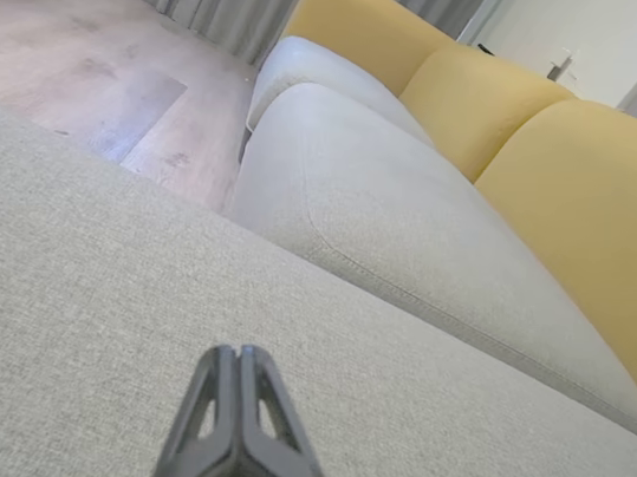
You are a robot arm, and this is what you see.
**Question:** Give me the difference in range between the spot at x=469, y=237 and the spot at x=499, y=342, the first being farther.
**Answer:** Around 19.2 cm.

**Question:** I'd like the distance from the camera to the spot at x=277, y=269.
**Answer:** Around 39.0 cm.

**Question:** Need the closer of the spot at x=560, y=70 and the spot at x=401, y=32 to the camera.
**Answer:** The spot at x=560, y=70.

